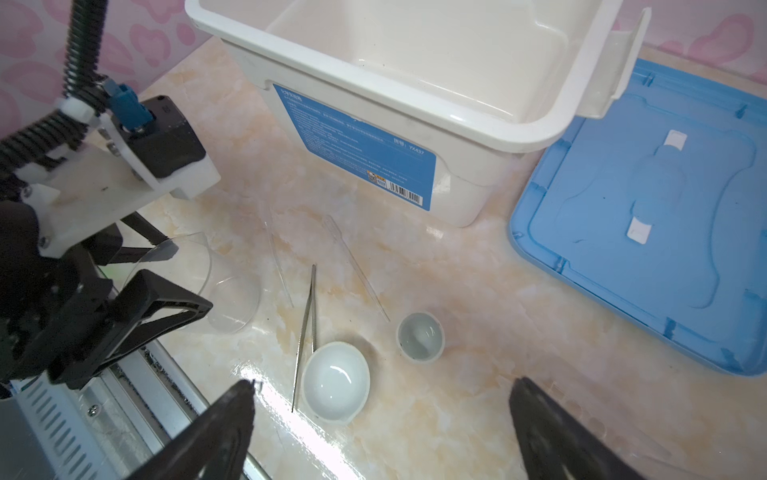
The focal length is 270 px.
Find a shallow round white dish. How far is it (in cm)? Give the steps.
Pixel: (336, 372)
Opposite edges: (303, 372), (368, 392)
Size in the image = √((368 − 303)² + (392 − 372)²) = 68 px
Actual size ≈ 6.5 cm
Depth = focal length × actual size / size in the image = 270 × 6.5 / 68 = 25.8 cm
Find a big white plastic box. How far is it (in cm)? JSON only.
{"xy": [475, 79], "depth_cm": 36.2}
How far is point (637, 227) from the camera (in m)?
0.297
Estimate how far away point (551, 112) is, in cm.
15.6
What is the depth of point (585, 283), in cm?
28.0
